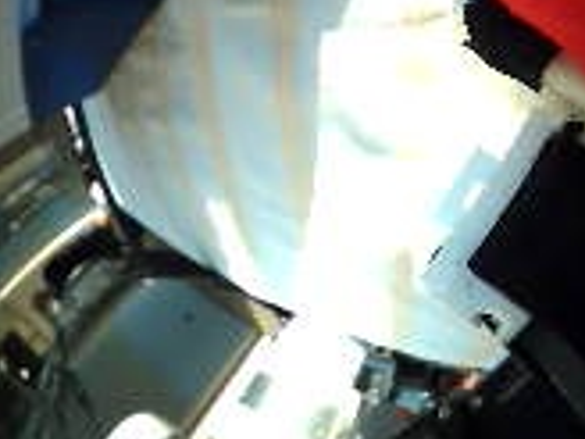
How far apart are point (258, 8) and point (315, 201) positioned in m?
0.106

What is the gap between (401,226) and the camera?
0.132m

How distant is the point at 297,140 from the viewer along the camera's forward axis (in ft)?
0.457

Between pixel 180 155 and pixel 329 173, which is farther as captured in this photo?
pixel 180 155

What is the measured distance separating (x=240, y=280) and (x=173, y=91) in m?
0.194

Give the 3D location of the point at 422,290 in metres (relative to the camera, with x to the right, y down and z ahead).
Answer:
(0.076, 0.047, 0.155)

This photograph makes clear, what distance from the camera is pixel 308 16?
9.5 centimetres

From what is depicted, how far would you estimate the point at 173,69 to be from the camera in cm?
17.3

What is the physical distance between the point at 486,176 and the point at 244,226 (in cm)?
18.0

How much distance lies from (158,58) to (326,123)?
149mm

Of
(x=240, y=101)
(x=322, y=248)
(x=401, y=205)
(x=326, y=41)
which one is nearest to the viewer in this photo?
(x=326, y=41)

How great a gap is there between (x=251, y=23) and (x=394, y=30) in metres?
0.074

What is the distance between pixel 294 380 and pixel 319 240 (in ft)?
0.553

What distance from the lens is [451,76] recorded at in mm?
76

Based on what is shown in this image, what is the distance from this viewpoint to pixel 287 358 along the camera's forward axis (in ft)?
0.907

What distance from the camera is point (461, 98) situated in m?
0.078

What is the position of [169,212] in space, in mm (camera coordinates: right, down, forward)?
(-142, -3, 319)

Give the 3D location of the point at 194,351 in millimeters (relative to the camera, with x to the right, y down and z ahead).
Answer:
(-1272, 1617, 3323)

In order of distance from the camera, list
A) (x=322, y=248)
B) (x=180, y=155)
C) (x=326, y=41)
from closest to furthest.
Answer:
(x=326, y=41) < (x=322, y=248) < (x=180, y=155)

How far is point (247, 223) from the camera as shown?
21.9cm

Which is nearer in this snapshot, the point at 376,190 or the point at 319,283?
the point at 376,190

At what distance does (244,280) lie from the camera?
0.297 meters

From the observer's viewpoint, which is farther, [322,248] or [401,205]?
[322,248]
